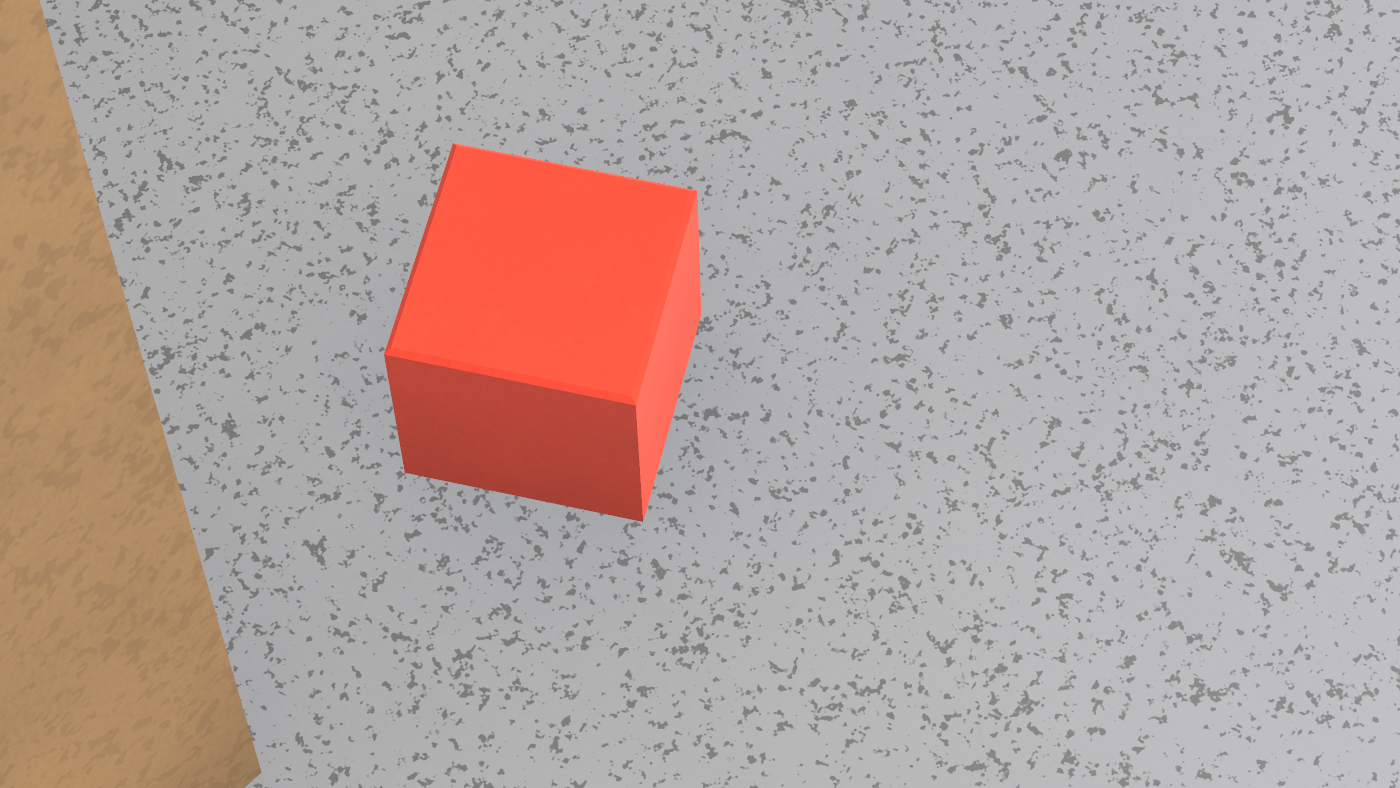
Input: In terms of depth, which comes first from the camera: the cube at 546,331 or the spot at 125,529?
Output: spot at 125,529
Input: How far apart are the cube at 546,331 and the spot at 125,529 in real space, point to point? Answer in centimetres. No need to be exact.
Output: 8
Input: For the log: distance between the spot at 1194,663 and the spot at 1119,305? Answer in centimetres. No need to be exact.
Output: 5
Input: Estimate the distance between the camera and the spot at 1119,305. Answer in centimetres. No need to be exact.
Output: 52
Input: Can you tell how far the spot at 1194,663 is from the camera? Answer in centimetres. No need to be exact.
Output: 49
Input: Find the distance between the spot at 537,141 and the spot at 866,322. Answer in centimetres. No need to be exact.
Output: 5
Input: How much distance separates the camera from the spot at 1024,599? Answer in centimetres. No need to be exact.
Output: 49
Input: does the spot at 866,322 exceed 100 centimetres in distance from the camera
Write 1 for yes and 0 for no.
Output: 0
